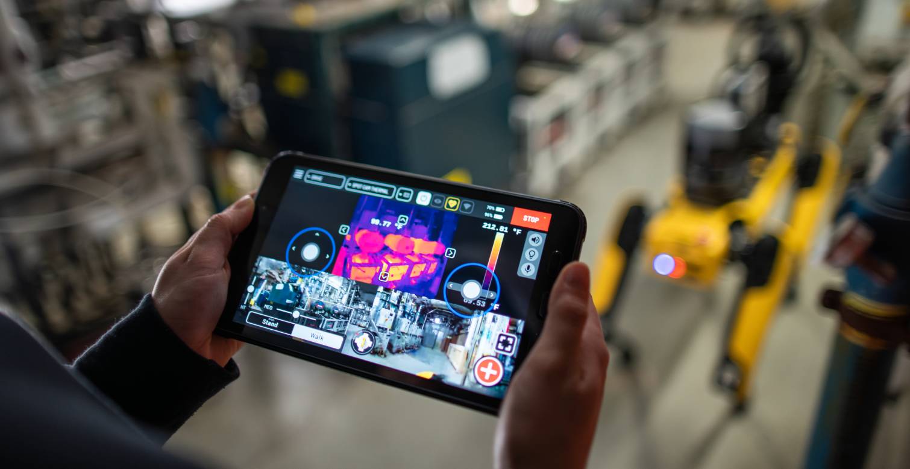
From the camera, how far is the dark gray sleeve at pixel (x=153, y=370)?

Approximately 489 millimetres.

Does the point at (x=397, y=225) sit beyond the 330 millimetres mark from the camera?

yes

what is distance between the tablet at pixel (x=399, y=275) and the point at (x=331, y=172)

It's about 101 millimetres.

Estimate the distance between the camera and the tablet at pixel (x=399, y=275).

That's 530 millimetres.

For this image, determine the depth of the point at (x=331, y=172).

Looks like 569 millimetres.

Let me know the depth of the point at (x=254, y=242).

Roughly 566 millimetres.

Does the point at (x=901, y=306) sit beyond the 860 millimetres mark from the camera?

no

